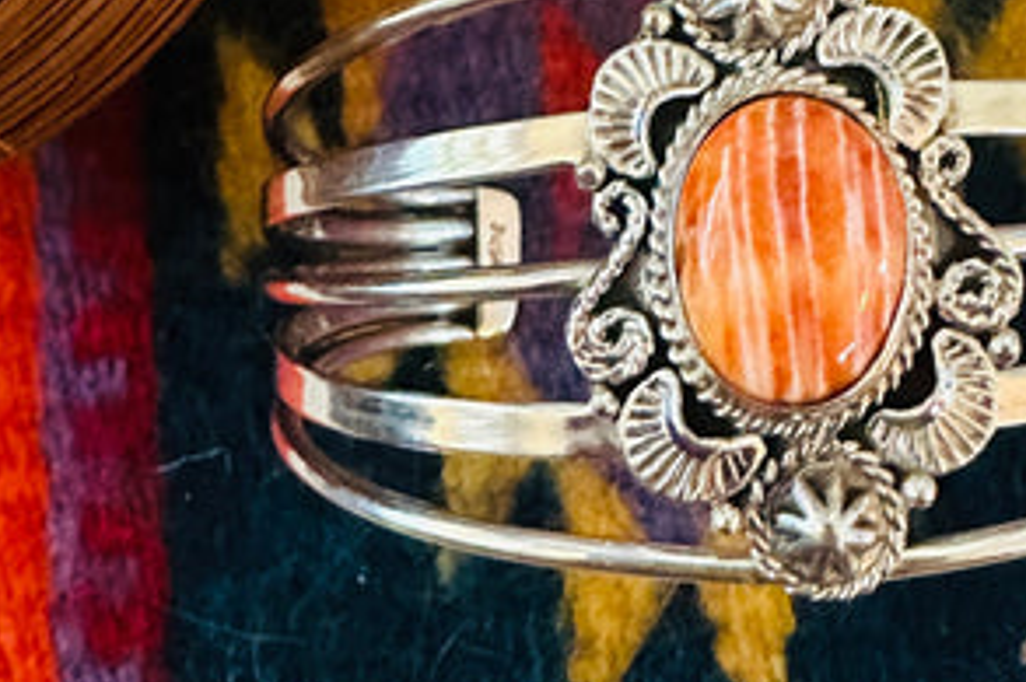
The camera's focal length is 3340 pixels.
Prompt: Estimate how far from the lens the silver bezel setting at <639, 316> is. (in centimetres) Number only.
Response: 19.9

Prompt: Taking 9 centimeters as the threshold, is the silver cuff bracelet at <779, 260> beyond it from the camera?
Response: Yes

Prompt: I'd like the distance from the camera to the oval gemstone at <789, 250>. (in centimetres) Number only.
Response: 19.5

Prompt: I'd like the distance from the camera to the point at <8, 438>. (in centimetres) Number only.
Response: 23.5

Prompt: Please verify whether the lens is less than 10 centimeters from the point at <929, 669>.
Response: No

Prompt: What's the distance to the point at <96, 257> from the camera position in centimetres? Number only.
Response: 23.7

